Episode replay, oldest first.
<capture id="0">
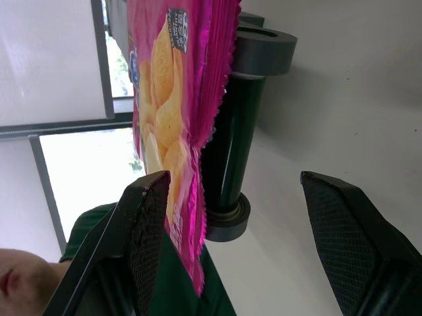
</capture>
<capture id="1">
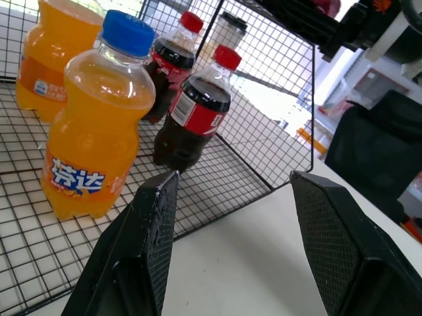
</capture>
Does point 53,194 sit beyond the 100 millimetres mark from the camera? yes
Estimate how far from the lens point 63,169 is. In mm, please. The camera is 176 millimetres from point 63,169.
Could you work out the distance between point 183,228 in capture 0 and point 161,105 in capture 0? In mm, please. approx 65 millimetres
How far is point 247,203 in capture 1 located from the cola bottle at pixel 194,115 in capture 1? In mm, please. Just about 142 millimetres.
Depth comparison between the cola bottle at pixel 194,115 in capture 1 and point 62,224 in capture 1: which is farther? The cola bottle at pixel 194,115 in capture 1 sits farther back.
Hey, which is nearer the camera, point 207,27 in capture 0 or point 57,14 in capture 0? Looks like point 207,27 in capture 0.
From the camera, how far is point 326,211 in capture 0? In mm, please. The camera is 84 millimetres from point 326,211 in capture 0.
